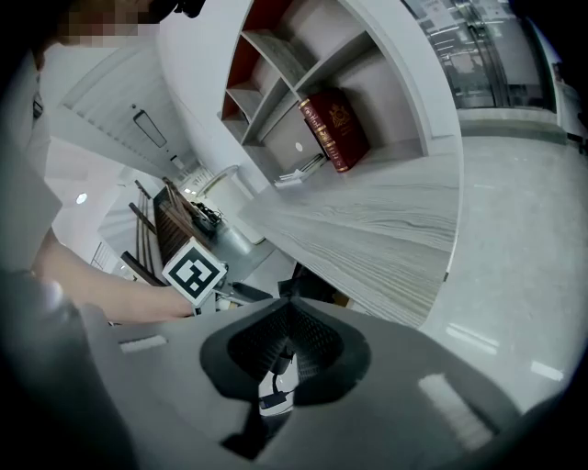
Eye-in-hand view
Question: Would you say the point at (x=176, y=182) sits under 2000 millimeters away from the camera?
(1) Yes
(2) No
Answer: 2

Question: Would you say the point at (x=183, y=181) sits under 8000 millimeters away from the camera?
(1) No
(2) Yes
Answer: 2

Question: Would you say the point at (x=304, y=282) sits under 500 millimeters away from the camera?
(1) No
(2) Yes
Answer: 2

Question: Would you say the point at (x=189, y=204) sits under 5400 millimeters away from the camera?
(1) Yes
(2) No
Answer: 1

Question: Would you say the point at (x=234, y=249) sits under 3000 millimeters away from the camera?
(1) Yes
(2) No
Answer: 1

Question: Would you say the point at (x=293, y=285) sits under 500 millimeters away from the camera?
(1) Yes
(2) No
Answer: 1

